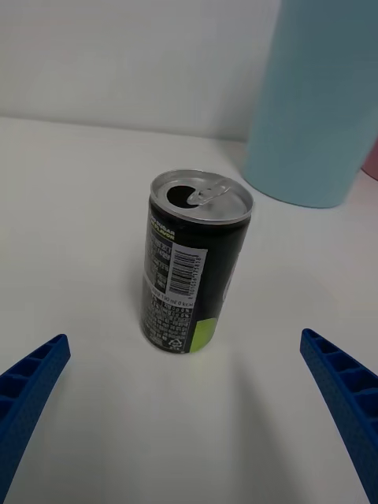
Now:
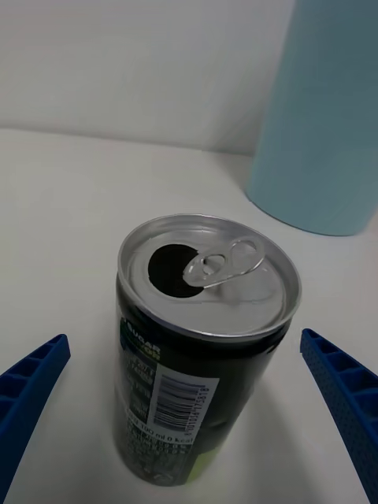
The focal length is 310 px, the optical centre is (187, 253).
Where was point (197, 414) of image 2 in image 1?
[195, 280]
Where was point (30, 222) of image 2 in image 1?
[65, 194]
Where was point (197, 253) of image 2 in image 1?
[195, 190]
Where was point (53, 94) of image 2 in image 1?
[75, 90]
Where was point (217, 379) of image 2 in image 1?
[206, 250]
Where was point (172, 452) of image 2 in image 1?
[181, 316]
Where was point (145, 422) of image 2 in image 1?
[164, 292]
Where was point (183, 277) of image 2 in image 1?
[187, 201]
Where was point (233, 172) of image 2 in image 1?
[230, 156]
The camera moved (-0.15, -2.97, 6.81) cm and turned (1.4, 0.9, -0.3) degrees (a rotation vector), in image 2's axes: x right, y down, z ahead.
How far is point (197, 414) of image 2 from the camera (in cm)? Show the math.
In image 1: (195, 280)
Lens distortion: small
With the camera's turn undone = (195, 280) rotated by (-1.4, -0.9, 0.3) degrees = (190, 288)
Shift in y = 288 − 414 = -126 px
Pixels from centre = 288 − 253 = 35 px
Depth = (focal length × move down − pixels from centre × move ahead) ÷ shift = (310 × (-2.97) − 35 × 6.81) ÷ (-126) = (-920.7 − 238.35) ÷ (-126) = -1159.05 ÷ (-126) = 9.2 cm
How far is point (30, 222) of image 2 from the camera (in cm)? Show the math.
In image 1: (65, 194)
Lens distortion: small
With the camera's turn undone = (65, 194) rotated by (-1.4, -0.9, 0.3) degrees = (60, 201)
Shift in x = 60 − 30 = 30 px
Pixels from centre = 60 − 187 = -127 px
Depth = (focal length × move right − pixels from centre × move ahead) ÷ shift = (310 × (-0.15) − (-127) × 6.81) ÷ 30 = (-46.5 − (-864.87)) ÷ 30 = 818.37 ÷ 30 = 27.3 cm
